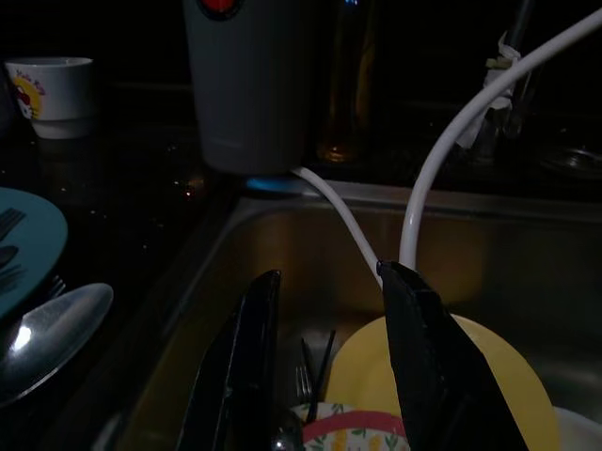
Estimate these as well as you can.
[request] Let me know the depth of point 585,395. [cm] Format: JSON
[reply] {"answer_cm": 40.0}
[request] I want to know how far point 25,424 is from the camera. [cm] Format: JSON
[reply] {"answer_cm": 14.8}
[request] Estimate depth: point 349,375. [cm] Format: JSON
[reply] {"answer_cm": 41.1}
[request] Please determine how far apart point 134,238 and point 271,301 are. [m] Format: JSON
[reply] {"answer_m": 0.207}
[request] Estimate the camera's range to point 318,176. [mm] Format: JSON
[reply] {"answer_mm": 397}
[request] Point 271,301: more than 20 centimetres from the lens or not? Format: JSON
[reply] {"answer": false}
